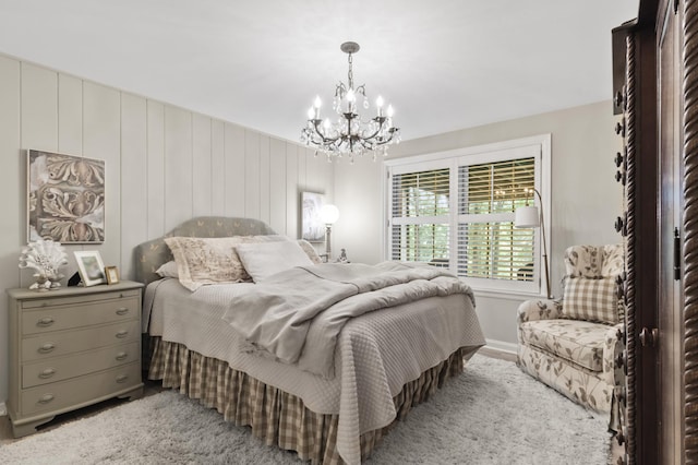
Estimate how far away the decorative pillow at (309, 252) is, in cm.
413.3
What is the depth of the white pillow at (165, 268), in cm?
315.4
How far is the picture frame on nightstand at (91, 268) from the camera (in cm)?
274.2
